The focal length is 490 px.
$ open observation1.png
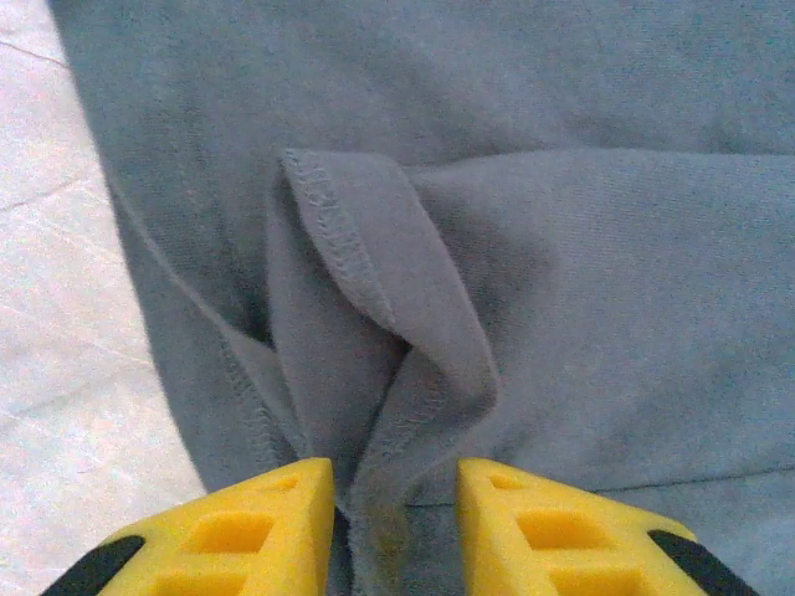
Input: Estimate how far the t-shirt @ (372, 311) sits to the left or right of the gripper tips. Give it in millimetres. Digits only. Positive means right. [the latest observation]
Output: -4
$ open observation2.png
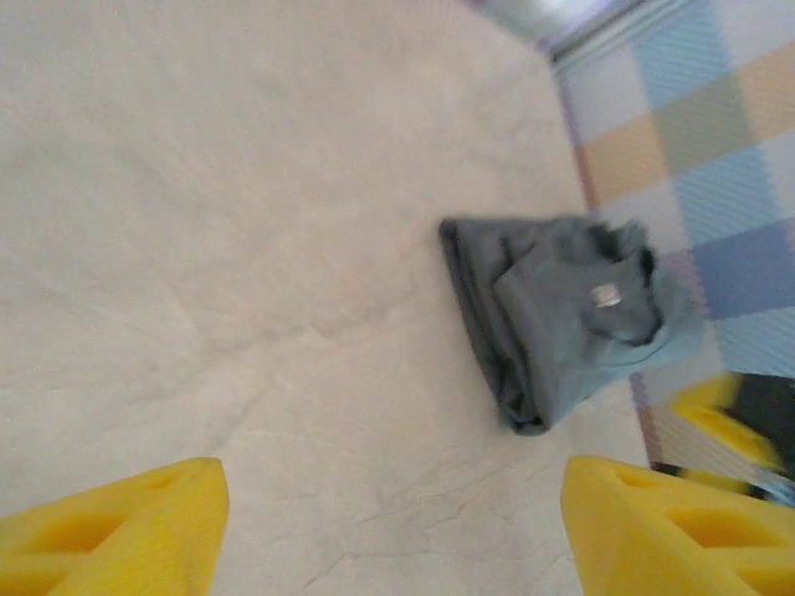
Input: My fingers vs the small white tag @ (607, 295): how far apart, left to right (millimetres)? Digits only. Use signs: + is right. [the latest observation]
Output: 181
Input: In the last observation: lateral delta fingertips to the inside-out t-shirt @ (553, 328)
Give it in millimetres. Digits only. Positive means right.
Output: 114
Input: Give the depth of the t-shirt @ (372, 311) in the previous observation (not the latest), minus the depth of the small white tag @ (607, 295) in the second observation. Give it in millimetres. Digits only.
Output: -307
